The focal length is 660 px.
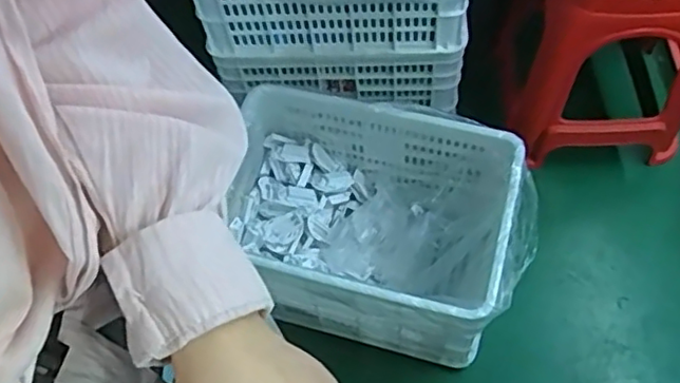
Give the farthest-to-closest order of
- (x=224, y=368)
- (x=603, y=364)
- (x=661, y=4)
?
(x=603, y=364) → (x=661, y=4) → (x=224, y=368)

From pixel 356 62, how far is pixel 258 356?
1.11m

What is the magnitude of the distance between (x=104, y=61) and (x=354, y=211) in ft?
3.56

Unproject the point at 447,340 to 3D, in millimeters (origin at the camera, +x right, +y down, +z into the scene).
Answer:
(194, 269, 1196)

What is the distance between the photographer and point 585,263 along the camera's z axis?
1.45 m

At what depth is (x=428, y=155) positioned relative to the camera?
133.7 centimetres

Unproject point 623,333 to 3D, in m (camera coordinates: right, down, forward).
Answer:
(0.587, 0.295, 1.362)

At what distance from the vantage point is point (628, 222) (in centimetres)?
147.9

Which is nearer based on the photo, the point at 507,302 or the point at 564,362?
the point at 507,302

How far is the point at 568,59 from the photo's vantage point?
1.33m

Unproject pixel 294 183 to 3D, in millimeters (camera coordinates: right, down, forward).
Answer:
(-96, -18, 1379)

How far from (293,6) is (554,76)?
0.57 meters

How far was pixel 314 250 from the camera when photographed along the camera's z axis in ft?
4.45

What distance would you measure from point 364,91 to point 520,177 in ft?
1.40

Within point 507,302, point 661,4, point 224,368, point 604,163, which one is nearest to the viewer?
point 224,368

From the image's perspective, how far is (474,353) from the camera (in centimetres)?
128.8

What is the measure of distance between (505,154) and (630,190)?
1.576 feet

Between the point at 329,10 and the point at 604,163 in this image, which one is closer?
the point at 329,10

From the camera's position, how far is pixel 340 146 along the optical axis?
139.0 cm

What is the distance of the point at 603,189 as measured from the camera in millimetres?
1525

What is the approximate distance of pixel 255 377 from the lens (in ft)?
1.03

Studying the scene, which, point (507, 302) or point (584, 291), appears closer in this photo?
point (507, 302)

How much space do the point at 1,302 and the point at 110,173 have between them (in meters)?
0.08
